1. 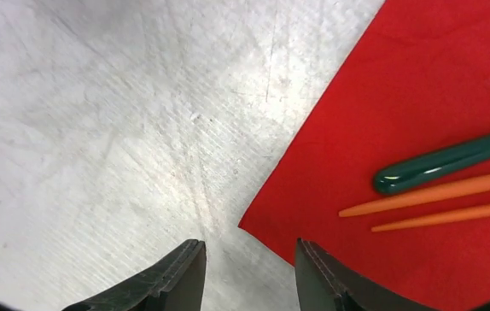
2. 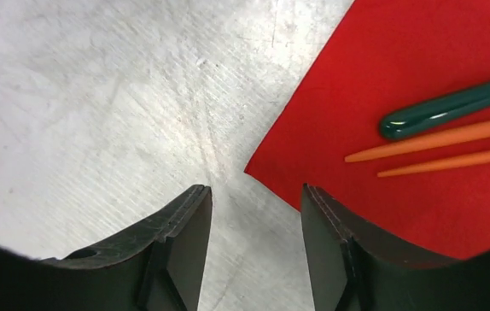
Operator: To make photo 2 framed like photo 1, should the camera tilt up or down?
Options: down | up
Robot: up
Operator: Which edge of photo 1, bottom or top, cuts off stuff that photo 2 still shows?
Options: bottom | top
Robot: bottom
